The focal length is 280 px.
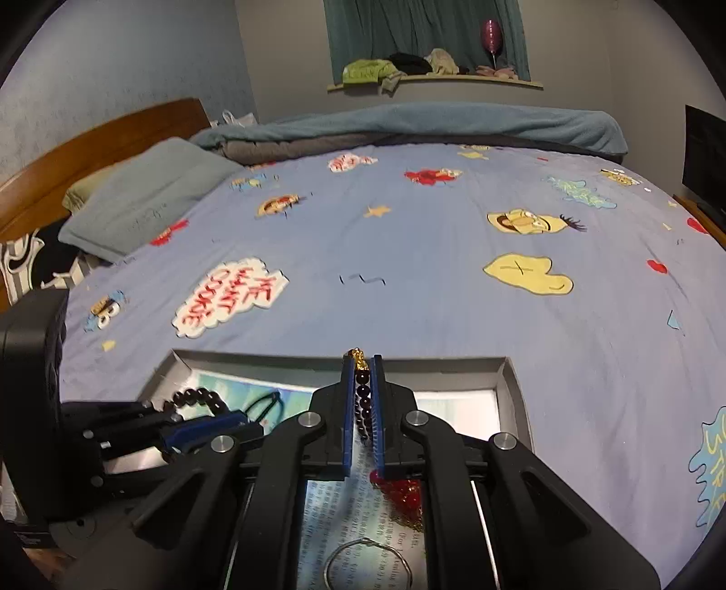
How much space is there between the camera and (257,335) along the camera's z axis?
0.269 metres

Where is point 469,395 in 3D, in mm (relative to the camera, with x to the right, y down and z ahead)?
(74, 67, 170)

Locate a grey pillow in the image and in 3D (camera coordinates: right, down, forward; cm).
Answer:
(145, 200), at (-66.4, -29.9, 63.6)

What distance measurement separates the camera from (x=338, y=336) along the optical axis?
248 millimetres

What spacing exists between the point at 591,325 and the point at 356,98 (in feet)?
7.060

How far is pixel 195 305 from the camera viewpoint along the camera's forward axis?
327 mm

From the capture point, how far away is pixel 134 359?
263 millimetres

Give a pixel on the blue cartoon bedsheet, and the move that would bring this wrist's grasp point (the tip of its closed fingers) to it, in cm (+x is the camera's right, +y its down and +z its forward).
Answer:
(407, 253), offset (5.7, -8.9, 20.3)

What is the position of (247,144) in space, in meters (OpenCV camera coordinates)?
(-0.467, -0.637, 0.972)

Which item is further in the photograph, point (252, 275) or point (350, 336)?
point (252, 275)

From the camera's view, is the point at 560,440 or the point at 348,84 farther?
the point at 348,84

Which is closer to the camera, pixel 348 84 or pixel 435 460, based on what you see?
pixel 435 460

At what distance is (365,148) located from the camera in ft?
2.825

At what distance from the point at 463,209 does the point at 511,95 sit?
1.890 meters

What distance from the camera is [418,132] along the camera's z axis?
833 millimetres

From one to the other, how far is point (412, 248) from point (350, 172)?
423 millimetres

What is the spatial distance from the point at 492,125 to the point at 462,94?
1.198 metres

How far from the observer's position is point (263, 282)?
1.119 feet

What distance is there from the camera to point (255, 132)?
0.969 metres

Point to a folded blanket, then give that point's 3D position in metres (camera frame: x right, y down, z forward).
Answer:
(431, 127), at (0.246, -0.586, 0.816)
